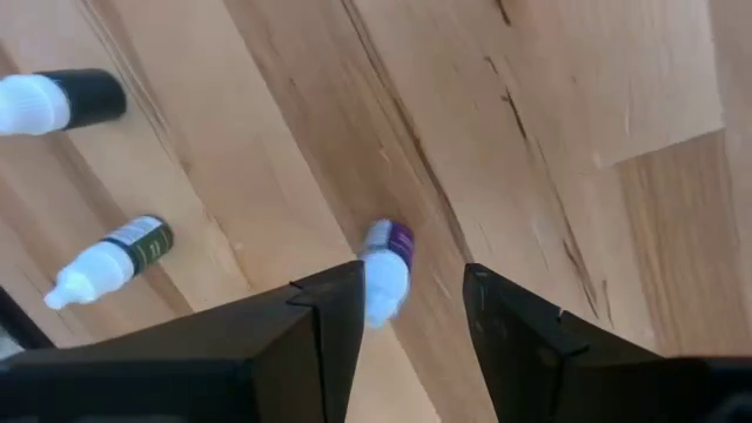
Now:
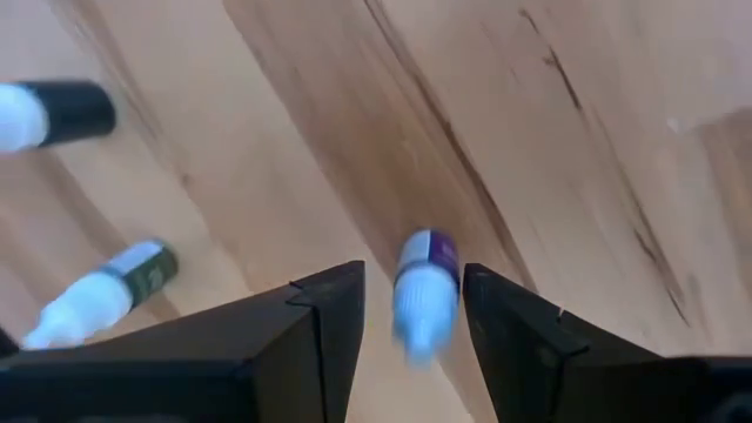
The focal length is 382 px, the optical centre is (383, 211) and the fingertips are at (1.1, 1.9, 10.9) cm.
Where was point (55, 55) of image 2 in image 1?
[75, 48]
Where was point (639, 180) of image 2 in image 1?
[568, 199]
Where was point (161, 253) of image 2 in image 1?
[159, 228]
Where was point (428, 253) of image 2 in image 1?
[387, 239]
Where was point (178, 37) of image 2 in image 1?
[189, 41]
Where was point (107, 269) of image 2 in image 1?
[113, 240]
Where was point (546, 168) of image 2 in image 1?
[496, 183]
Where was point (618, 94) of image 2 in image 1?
[556, 130]
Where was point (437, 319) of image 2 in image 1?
[394, 297]
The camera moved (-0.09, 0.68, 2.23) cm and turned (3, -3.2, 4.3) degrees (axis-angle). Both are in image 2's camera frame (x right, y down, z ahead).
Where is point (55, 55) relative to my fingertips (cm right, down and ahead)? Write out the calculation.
Match in image 1: (75, 48)
Lens distortion: small
With the camera's turn undone = (75, 48) rotated by (-3, 3.2, -4.3) degrees = (104, 99)
Disparity in x = 104 - 55 = 49 px
Pixels from centre = 104 - 383 = -279 px
Depth = (focal length * move right - pixels from centre * move ahead) / disparity = (382 * (-0.09) - (-279) * 2.23) / 49 = (-34.38 - (-622.17)) / 49 = 587.79 / 49 = 12.0 cm
Right of the camera ≈ -10.5 cm
Down from the camera ≈ -5.0 cm
From the fingertips = (right, down, depth) - fingertips = (-10.5, -5.0, 12.0) - (1.1, 1.9, 10.9) = (-11.6, -6.9, 1.1) cm
If I closed now, would that point be between the fingertips? no
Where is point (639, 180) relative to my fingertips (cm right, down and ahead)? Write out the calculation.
Match in image 1: (568, 199)
Lens distortion: small
With the camera's turn undone = (568, 199) rotated by (-3, 3.2, -4.3) degrees = (594, 204)
Disparity in x = 594 - 639 = -45 px
Pixels from centre = 594 - 383 = 211 px
Depth = (focal length * move right - pixels from centre * move ahead) / disparity = (382 * (-0.09) - 211 * 2.23) / (-45) = (-34.38 - 470.53) / (-45) = -504.91 / (-45) = 11.2 cm
Right of the camera = (x - centre x) * depth / focal length = (639 - 383) * 11.2 / 382 = 7.5 cm
Down from the camera = (y - centre y) * depth / focal length = (180 - 211) * 11.2 / 382 = -0.9 cm
From the fingertips = (right, down, depth) - fingertips = (7.5, -0.9, 11.2) - (1.1, 1.9, 10.9) = (6.4, -2.8, 0.3) cm
If I closed now, would that point be between the fingertips? no
